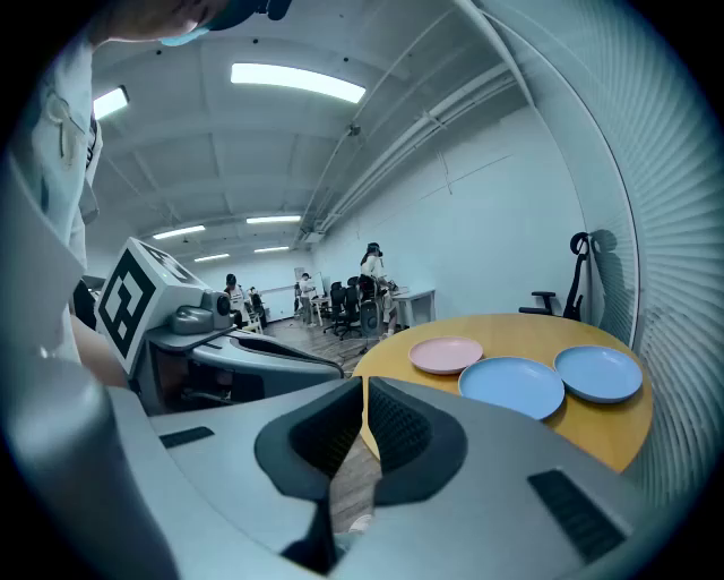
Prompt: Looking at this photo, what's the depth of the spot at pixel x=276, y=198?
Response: 362.1 centimetres

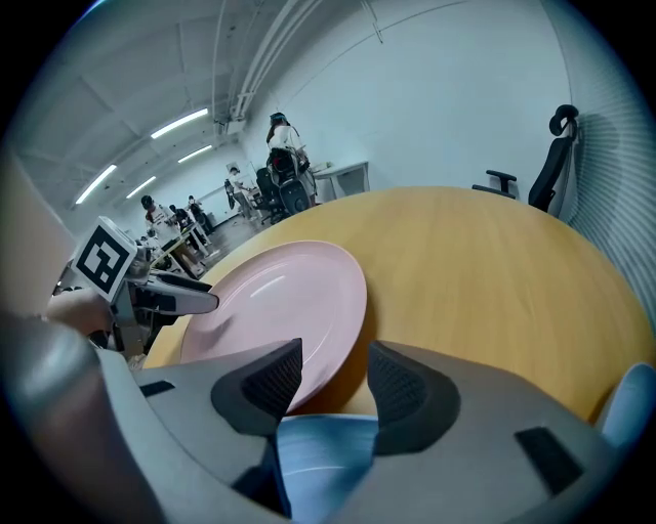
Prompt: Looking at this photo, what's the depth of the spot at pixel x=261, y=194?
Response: 259.7 centimetres

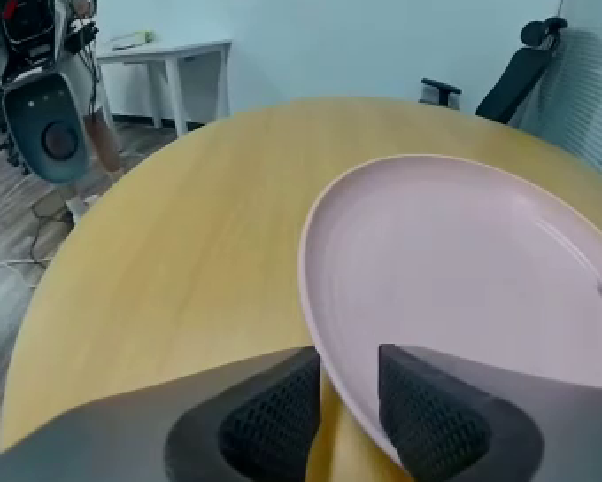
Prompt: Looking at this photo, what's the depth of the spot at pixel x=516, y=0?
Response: 83.2 centimetres

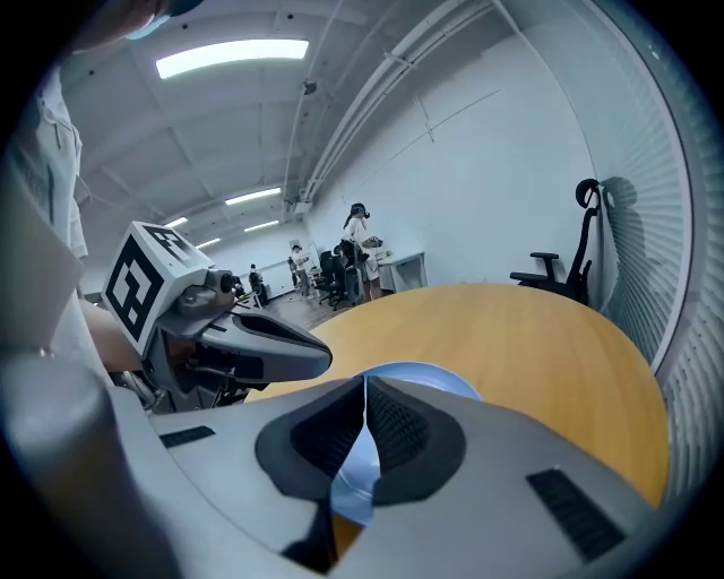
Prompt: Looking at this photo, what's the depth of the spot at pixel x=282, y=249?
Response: 550.5 centimetres

